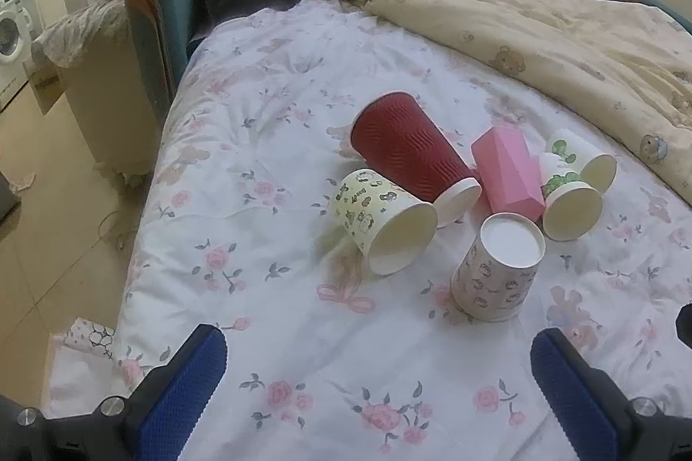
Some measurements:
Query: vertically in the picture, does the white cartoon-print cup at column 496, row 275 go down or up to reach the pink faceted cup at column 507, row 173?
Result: Up.
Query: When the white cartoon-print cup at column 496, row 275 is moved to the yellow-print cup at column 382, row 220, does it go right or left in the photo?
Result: Left.
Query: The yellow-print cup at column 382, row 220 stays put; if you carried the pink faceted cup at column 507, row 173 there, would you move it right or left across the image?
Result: Left.
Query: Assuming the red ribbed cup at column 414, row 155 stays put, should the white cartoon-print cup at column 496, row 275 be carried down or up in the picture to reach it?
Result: Up.
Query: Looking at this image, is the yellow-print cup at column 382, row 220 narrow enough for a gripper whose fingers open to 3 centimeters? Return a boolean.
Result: False
